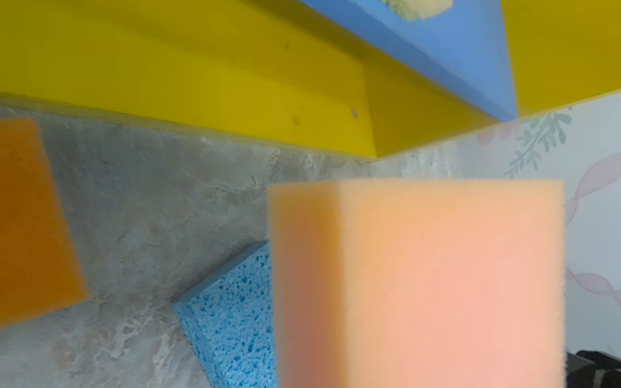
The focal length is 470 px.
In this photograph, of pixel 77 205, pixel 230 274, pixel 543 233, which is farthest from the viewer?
pixel 230 274

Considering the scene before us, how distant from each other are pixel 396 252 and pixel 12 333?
0.177 meters

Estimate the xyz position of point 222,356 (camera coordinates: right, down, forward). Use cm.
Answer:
(-4.6, 8.2, 25.3)

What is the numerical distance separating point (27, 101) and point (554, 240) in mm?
208

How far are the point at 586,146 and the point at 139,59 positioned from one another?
2.092 ft

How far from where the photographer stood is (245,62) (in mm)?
320

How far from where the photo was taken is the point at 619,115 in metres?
0.633

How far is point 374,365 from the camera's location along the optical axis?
82 millimetres

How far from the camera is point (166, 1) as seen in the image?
27.9 cm

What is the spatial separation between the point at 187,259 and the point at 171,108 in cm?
7.6

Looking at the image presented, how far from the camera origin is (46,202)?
200 millimetres

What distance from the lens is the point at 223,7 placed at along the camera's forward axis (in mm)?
313

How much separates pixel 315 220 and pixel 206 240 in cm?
20.6

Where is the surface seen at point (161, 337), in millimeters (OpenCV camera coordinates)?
(-74, 69, 245)

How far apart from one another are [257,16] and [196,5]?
0.174 feet

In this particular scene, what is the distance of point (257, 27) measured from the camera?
1.104 ft

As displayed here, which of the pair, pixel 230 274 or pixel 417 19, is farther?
pixel 230 274

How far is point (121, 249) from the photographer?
0.240 metres

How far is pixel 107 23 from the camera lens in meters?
0.247

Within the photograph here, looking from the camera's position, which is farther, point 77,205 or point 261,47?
point 261,47

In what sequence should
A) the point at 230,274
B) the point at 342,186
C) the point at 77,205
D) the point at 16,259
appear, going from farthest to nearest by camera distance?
the point at 230,274 → the point at 77,205 → the point at 16,259 → the point at 342,186

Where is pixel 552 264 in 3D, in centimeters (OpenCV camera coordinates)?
(6.2, 1.7, 11.2)

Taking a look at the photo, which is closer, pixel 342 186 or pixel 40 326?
pixel 342 186
